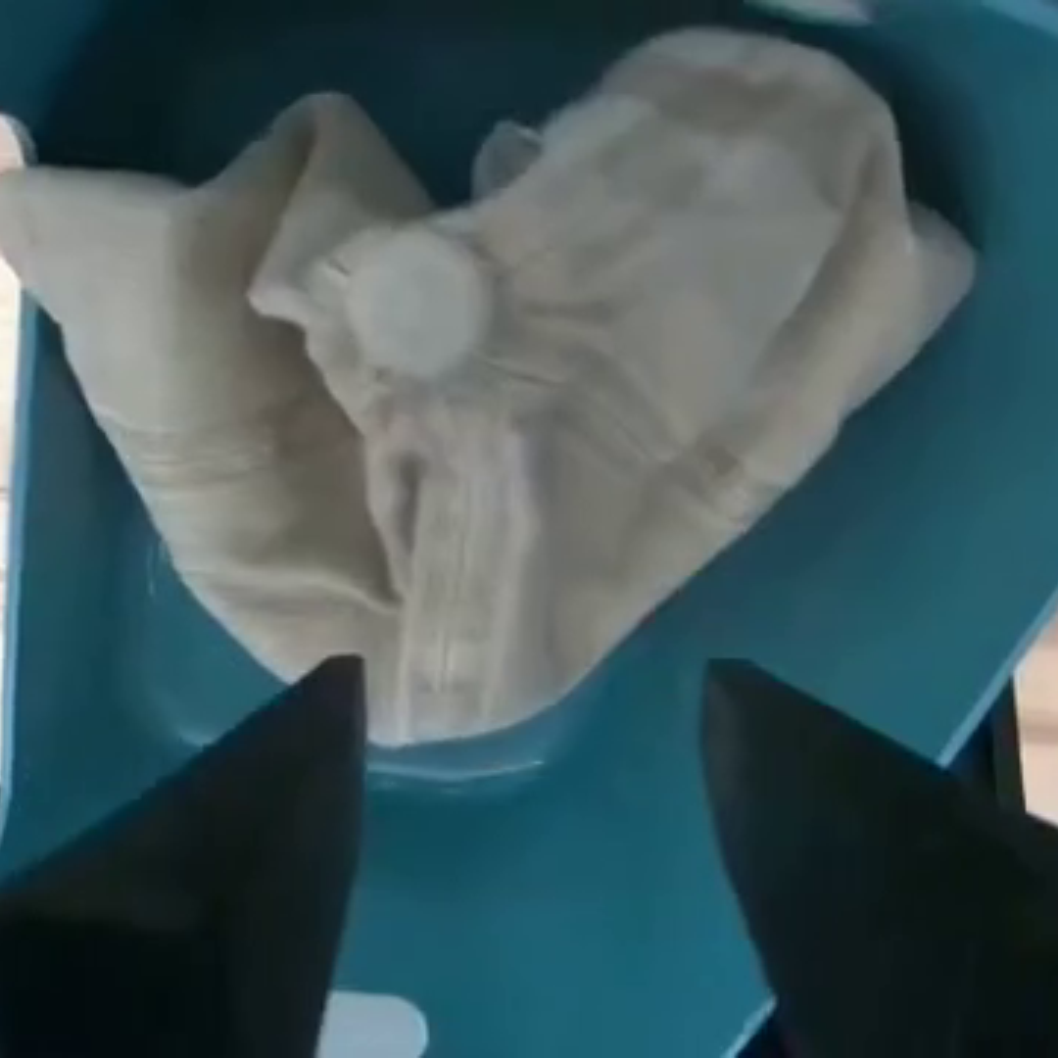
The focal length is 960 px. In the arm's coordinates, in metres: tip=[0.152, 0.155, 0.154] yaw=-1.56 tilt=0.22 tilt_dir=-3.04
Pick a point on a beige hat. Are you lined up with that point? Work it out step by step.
Beige hat: at (462, 383)
Going straight down, the gripper lands at: (520, 453)
Offset right in the picture ≈ -0.009 m
Offset up in the picture ≈ 0.011 m
Picture right, in the arm's axes = (cos(yaw), sin(yaw)) = (cos(-1.56), sin(-1.56)) = (0.011, -1.000)
Picture up, in the arm's axes = (-sin(yaw), cos(yaw)) = (1.000, 0.011)
Move = offset right × picture right + offset up × picture up = -0.009 × (0.011, -1.000) + 0.011 × (1.000, 0.011) = (0.011, 0.009) m
New position = tip + move = (0.152, 0.155) + (0.011, 0.009) = (0.163, 0.164) m
Length of the move = √(0.011² + 0.009²) = 0.014 m
Lined up (within 0.02 m)? 0.014 < 0.02, so yes
